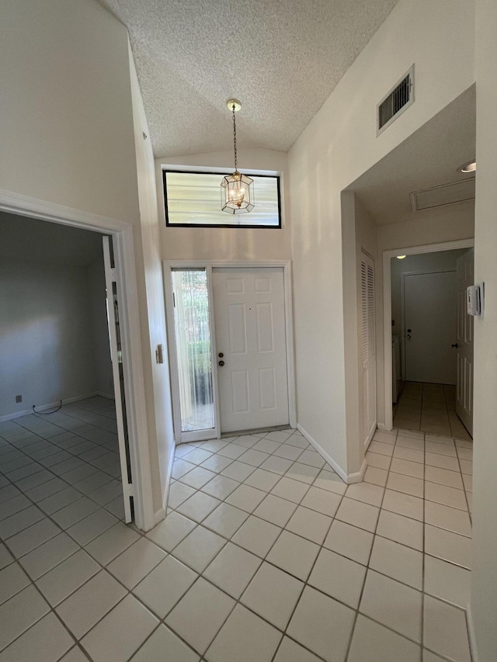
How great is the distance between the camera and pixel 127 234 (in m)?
1.71

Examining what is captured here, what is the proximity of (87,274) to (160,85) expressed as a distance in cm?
407

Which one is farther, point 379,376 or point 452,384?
point 452,384

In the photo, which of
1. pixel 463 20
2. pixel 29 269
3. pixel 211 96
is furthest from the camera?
pixel 29 269

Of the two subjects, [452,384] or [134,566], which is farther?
[452,384]

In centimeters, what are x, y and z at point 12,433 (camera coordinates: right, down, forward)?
(-323, 140, 360)

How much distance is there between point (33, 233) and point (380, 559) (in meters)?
4.73

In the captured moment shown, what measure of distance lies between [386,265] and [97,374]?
17.7 ft

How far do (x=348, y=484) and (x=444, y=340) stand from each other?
12.7 ft

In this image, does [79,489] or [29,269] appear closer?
[79,489]

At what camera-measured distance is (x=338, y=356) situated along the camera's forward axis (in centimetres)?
229

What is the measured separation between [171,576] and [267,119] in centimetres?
356

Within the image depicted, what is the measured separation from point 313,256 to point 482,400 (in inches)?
75.1

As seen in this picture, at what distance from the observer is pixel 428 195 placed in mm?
2180

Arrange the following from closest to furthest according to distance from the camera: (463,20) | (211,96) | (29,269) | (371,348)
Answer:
(463,20), (211,96), (371,348), (29,269)

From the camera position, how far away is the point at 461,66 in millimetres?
1120

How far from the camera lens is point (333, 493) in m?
2.12

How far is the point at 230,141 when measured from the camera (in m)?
2.79

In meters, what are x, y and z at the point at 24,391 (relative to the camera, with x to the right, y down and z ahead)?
(-3.68, 0.99, 4.32)

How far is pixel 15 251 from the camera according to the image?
13.0ft

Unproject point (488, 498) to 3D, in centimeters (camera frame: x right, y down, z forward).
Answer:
(91, 64, 100)

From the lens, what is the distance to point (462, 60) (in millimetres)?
1117

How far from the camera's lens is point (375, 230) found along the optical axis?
2.95 m
